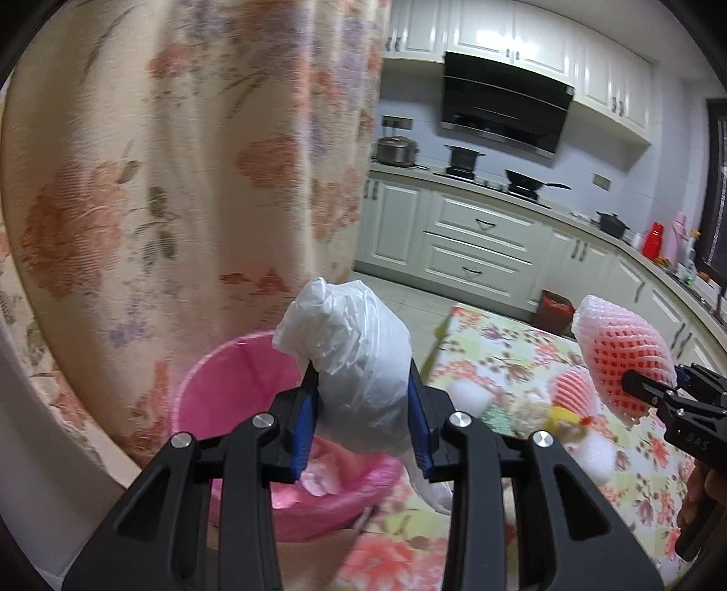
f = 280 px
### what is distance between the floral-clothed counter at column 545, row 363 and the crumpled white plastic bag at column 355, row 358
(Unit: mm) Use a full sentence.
From the floral-clothed counter at column 545, row 363 to the crumpled white plastic bag at column 355, row 358 it is 521 mm.

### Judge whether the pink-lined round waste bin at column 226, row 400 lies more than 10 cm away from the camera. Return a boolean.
true

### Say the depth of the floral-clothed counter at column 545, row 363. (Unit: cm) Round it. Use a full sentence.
The distance between the lens and the floral-clothed counter at column 545, row 363 is 46 cm.

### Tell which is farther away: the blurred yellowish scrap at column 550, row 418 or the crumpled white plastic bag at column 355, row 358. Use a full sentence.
Of the blurred yellowish scrap at column 550, row 418 and the crumpled white plastic bag at column 355, row 358, the one farther from the camera is the blurred yellowish scrap.

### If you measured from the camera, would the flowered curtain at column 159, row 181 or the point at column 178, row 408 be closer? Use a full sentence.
Of the point at column 178, row 408 and the flowered curtain at column 159, row 181, the one nearer the lens is the flowered curtain at column 159, row 181.

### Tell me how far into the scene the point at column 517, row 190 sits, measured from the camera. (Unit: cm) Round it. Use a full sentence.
Measured from the camera, the point at column 517, row 190 is 157 cm away.

